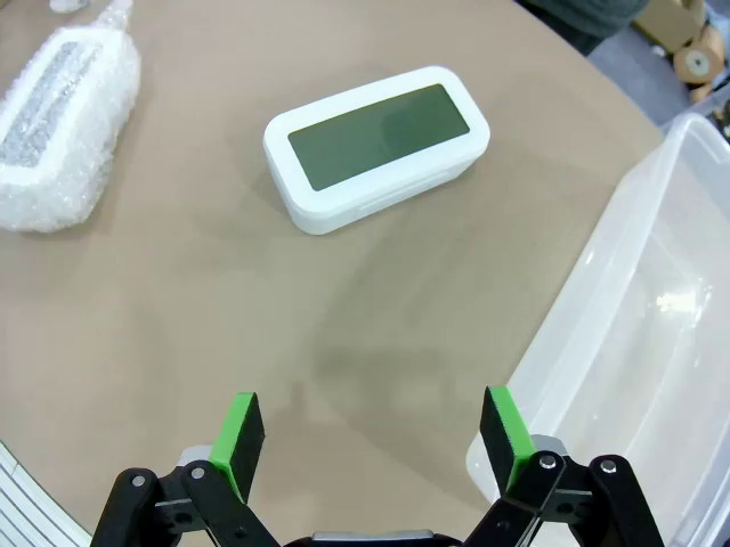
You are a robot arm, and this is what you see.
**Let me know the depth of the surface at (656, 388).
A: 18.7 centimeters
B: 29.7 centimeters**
B

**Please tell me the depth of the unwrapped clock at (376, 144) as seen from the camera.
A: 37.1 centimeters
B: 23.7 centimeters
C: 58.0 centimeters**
B

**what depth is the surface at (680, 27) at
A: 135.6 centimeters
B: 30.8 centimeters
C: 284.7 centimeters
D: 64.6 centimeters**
A

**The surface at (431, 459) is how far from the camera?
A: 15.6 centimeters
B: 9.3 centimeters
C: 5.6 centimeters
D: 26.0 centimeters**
D

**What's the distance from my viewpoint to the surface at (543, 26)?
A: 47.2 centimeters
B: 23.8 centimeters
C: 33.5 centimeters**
C

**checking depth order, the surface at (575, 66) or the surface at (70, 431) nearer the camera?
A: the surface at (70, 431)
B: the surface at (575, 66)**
A

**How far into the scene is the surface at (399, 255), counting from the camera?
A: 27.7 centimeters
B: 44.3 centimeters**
A

